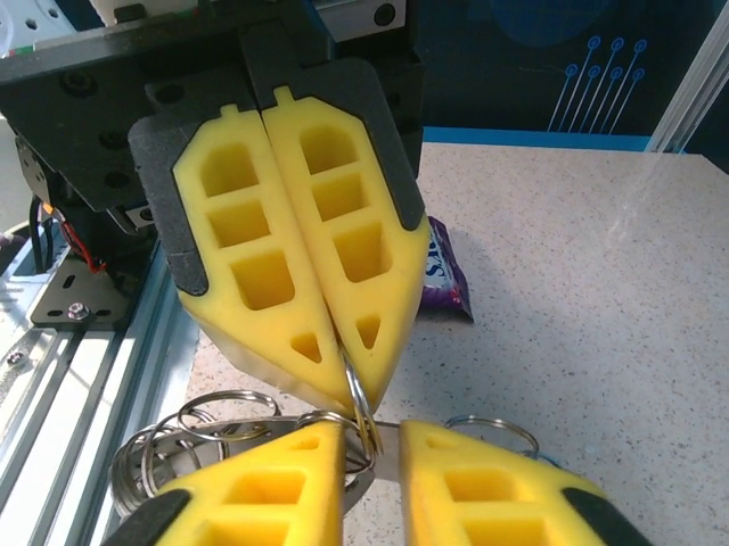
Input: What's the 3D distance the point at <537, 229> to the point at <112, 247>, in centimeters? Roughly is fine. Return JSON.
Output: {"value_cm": 43}
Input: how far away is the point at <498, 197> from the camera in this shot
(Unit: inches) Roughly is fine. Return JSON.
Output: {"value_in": 21}
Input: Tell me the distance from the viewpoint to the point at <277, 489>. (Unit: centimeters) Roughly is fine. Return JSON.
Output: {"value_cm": 7}
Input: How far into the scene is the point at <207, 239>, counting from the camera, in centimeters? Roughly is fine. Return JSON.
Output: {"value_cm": 8}
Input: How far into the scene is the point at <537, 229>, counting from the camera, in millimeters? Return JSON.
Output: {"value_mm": 501}
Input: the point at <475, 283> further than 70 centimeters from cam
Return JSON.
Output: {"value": false}
